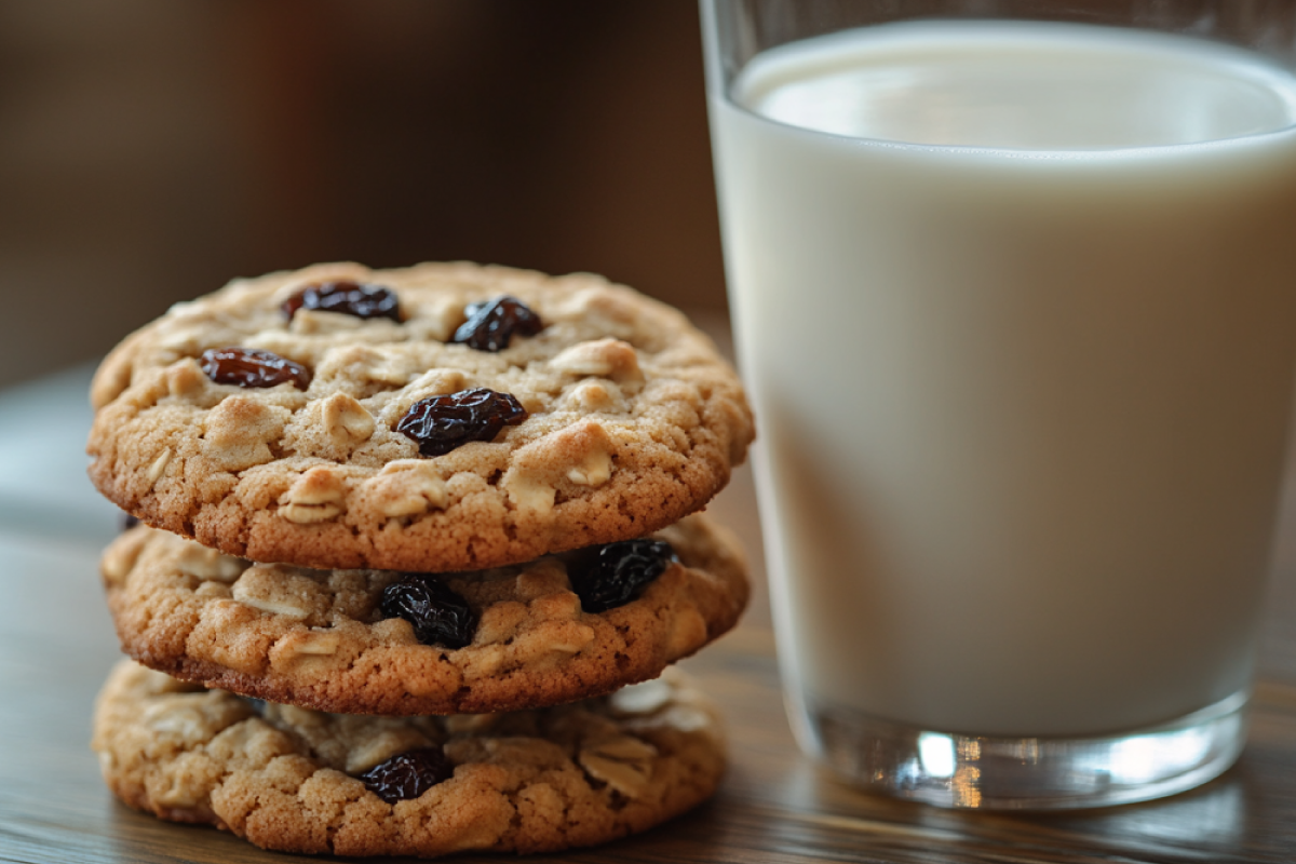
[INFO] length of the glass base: 0.054 metres
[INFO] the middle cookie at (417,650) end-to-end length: 0.070 metres
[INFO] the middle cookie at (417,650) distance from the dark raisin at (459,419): 0.027 metres
